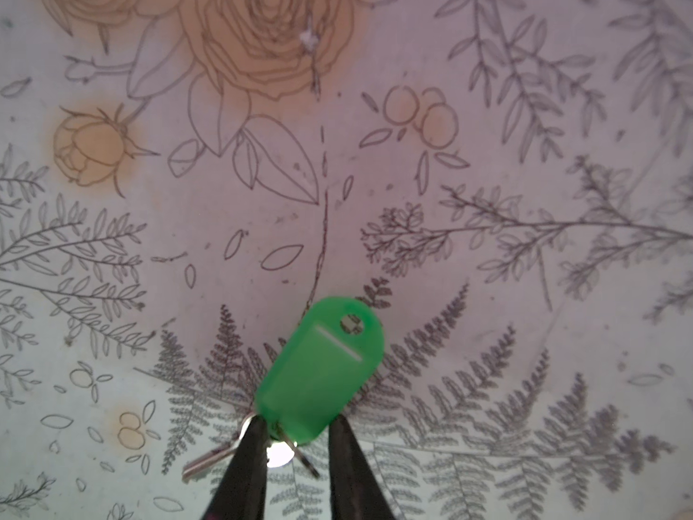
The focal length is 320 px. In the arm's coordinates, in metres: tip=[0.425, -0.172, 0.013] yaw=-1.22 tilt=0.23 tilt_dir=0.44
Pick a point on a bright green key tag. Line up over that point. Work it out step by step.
Bright green key tag: at (327, 361)
Spot straight below the gripper: (296, 434)
Gap right in the picture ~ 0.008 m
Gap up in the picture ~ 0.027 m
Picture right, in the arm's axes = (cos(yaw), sin(yaw)) = (cos(-1.22), sin(-1.22)) = (0.344, -0.939)
Picture up, in the arm's axes = (-sin(yaw), cos(yaw)) = (0.939, 0.344)
Move = gap right * picture right + gap up * picture up = 0.008 * (0.344, -0.939) + 0.027 * (0.939, 0.344) = (0.028, 0.002) m
Target = tip + move = (0.425, -0.172) + (0.028, 0.002) = (0.453, -0.170) m
Distance to move = sqrt(0.028**2 + 0.002**2) = 0.028 m
Lined up already (within 0.02 m)? 0.028 >= 0.02, so no
